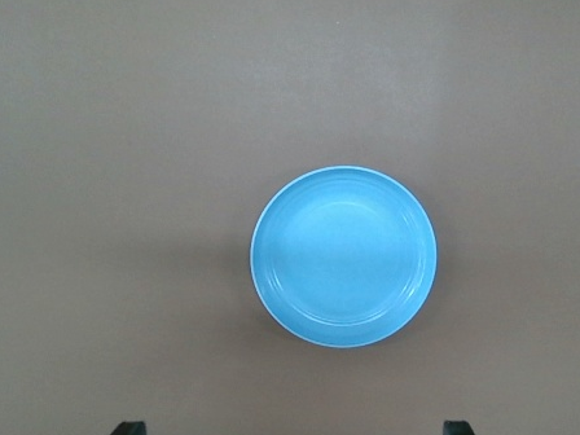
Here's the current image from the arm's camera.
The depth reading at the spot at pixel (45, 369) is 590 mm.
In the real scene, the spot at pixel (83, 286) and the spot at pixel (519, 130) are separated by 509 mm, point to point.
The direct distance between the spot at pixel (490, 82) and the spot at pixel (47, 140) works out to 473 mm.
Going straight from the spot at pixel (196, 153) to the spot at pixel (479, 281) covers 342 mm.
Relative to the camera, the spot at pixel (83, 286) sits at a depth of 575 mm.
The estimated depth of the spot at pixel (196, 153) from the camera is 548 mm.
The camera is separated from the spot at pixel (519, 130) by 523 mm.
